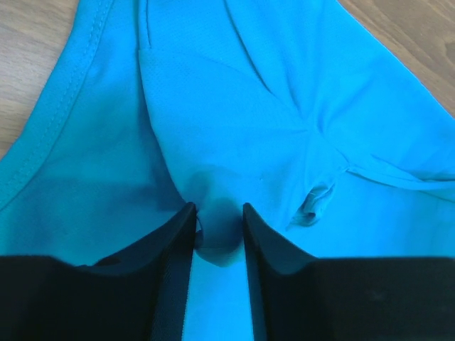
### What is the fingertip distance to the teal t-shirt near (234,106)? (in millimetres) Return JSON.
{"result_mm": 67}

